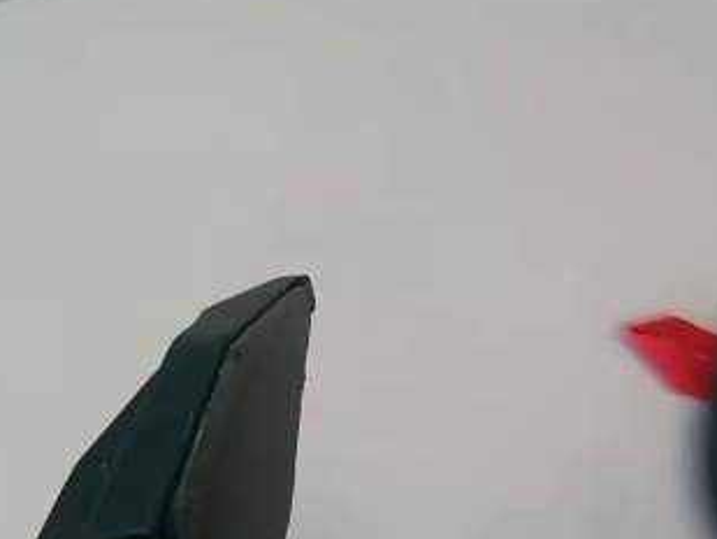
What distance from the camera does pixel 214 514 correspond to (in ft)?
0.31

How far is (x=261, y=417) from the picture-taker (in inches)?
4.29

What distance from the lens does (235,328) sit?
0.11 meters

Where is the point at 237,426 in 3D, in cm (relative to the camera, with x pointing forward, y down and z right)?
(10.3, 1.7, -1.3)

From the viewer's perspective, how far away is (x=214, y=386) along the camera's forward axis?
10.0 cm

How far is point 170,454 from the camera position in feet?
0.30

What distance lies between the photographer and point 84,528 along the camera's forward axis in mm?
86

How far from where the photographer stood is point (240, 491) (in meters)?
0.10

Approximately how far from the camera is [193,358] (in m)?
0.10

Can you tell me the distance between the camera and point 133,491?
0.09 metres
